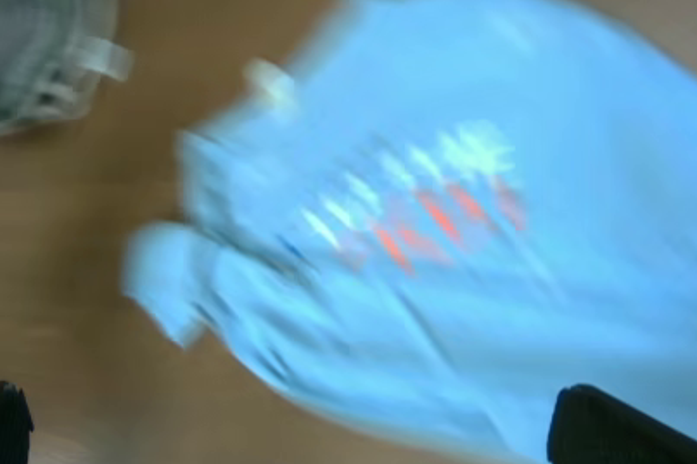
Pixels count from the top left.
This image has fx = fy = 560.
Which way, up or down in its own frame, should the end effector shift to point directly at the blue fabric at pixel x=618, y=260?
Down.
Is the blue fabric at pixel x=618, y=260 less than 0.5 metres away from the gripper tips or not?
Yes.
